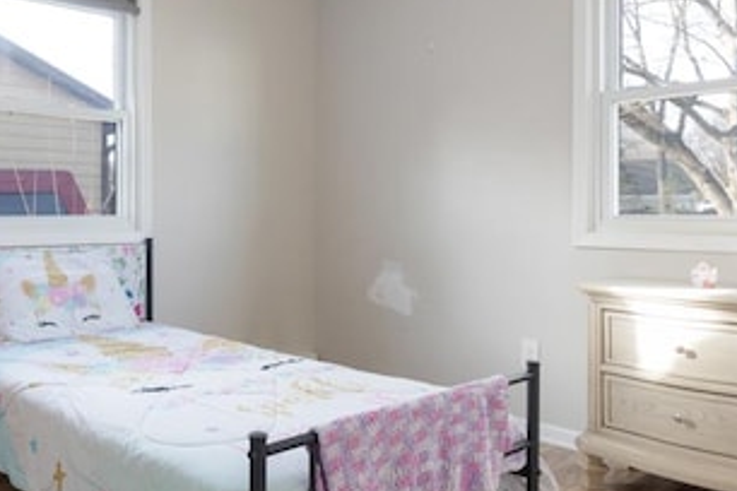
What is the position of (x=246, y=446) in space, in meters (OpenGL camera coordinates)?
(-0.30, -0.48, -1.73)

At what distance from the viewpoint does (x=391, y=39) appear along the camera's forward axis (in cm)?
424

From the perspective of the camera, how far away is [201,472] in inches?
61.4

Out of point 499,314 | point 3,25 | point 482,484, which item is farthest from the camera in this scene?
point 499,314

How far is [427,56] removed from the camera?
4078 millimetres

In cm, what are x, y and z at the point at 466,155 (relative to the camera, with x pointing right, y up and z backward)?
(47, 46, -395)

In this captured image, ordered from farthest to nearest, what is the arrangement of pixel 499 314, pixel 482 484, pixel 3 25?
pixel 499 314, pixel 3 25, pixel 482 484

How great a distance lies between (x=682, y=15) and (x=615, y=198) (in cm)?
80

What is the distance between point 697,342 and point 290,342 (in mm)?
2271

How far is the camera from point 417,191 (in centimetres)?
414

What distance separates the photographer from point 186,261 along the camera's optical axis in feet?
12.7

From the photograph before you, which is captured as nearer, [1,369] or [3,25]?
[1,369]

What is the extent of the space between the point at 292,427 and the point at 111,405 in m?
0.56

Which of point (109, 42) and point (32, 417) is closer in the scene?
point (32, 417)

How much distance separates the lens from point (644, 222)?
136 inches

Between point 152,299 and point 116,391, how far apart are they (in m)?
1.54

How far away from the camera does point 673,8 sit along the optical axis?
3458mm

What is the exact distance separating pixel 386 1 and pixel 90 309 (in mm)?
2416

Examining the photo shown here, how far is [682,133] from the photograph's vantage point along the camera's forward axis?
3412mm

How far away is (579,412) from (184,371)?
196 centimetres

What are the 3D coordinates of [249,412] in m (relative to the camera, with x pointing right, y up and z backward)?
(-0.33, -0.46, -1.99)

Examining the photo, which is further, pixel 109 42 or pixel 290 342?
pixel 290 342

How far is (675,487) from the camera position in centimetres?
321
